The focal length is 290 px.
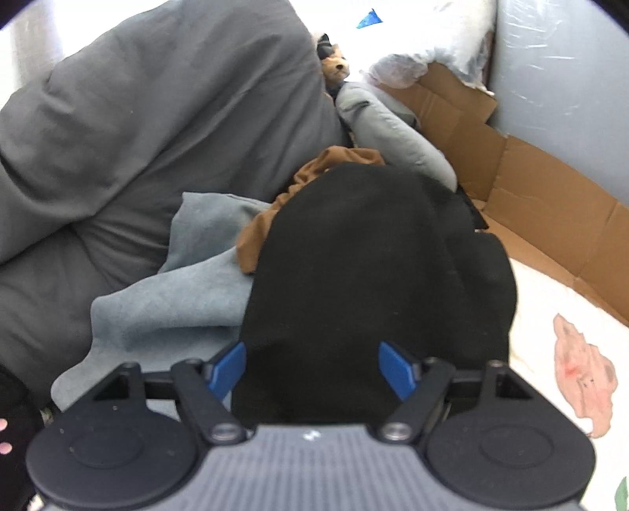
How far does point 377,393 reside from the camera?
22.8cm

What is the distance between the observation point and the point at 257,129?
35.9cm

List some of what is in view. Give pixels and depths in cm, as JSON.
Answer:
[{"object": "black garment", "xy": [374, 256], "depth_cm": 24.1}, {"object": "grey-blue garment", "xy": [169, 299], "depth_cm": 25.9}, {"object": "plush toy", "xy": [336, 65], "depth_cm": 45.3}, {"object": "dark grey duvet", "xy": [157, 118], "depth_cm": 27.2}]

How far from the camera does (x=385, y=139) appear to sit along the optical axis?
1.351 feet

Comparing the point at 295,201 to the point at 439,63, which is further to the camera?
the point at 439,63

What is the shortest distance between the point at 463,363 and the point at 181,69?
0.453 metres

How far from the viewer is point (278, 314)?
0.233 m

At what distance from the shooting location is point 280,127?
381 mm

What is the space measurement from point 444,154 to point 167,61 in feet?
1.940

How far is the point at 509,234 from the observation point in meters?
0.560

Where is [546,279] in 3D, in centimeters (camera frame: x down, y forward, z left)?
(0.9, 43.1, -46.1)

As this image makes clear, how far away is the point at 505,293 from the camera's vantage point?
256 millimetres

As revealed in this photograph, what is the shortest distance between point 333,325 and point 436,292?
0.324 ft

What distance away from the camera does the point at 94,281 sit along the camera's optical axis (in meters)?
0.282

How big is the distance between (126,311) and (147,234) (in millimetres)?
107

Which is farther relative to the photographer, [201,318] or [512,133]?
[512,133]

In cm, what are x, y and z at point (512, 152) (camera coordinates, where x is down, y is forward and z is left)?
(-26.5, 47.9, -43.8)

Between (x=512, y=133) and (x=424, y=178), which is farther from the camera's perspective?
(x=512, y=133)
